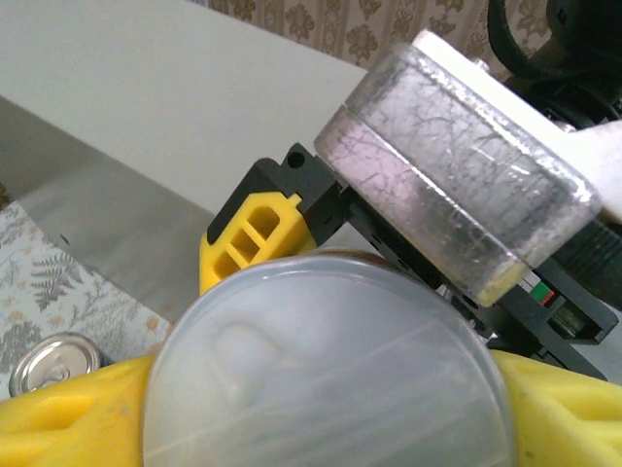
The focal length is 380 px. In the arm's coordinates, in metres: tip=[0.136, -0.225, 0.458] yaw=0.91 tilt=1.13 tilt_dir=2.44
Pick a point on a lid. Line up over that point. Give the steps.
Lid: at (326, 389)
Spot straight below the gripper: (321, 372)
Error right in the picture ≈ 0.000 m
Error up in the picture ≈ -0.006 m
Picture right, in the arm's axes = (cos(yaw), sin(yaw)) = (cos(0.91), sin(0.91)) = (0.614, 0.790)
Picture up, in the arm's axes = (-sin(yaw), cos(yaw)) = (-0.790, 0.614)
Move = error right · picture right + error up · picture up = 0.000 · (0.614, 0.790) + (-0.006) · (-0.790, 0.614) = (0.005, -0.004) m
Goal = tip + move = (0.136, -0.225) + (0.005, -0.004) = (0.141, -0.229) m
Distance to move = √(0.005² + (-0.004)²) = 0.006 m
Lined up to begin with (within 0.02 m)? 0.006 < 0.02, so yes
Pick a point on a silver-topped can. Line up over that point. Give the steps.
Silver-topped can: at (53, 362)
Spot straight below the gripper: (321, 372)
Error right in the picture ≈ -0.260 m
Error up in the picture ≈ 0.112 m
Picture right, in the arm's axes = (cos(yaw), sin(yaw)) = (cos(0.91), sin(0.91)) = (0.614, 0.790)
Picture up, in the arm's axes = (-sin(yaw), cos(yaw)) = (-0.790, 0.614)
Move = error right · picture right + error up · picture up = -0.260 · (0.614, 0.790) + 0.112 · (-0.790, 0.614) = (-0.248, -0.137) m
Goal = tip + move = (0.136, -0.225) + (-0.248, -0.137) = (-0.112, -0.362) m
Distance to move = √((-0.248)² + (-0.137)²) = 0.283 m
Lined up to begin with (within 0.02 m)? 0.283 ≥ 0.02, so no
